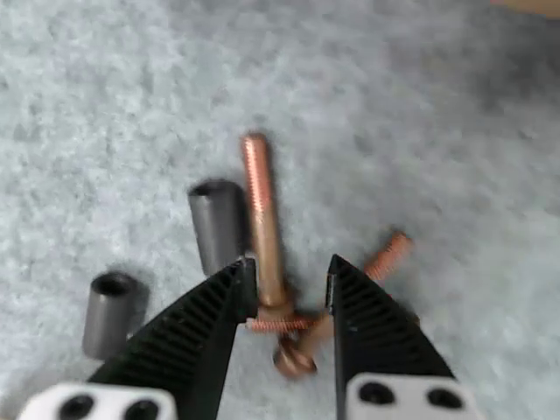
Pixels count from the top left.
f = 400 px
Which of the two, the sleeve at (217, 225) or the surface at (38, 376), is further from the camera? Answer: surface at (38, 376)
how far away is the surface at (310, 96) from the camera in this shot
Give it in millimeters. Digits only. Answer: 137
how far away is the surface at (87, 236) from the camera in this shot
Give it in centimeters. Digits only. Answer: 15.5
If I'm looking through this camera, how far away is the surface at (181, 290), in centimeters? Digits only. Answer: 16.8
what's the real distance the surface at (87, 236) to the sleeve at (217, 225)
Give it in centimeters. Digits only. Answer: 5.1
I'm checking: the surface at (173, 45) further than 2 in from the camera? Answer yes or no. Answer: yes
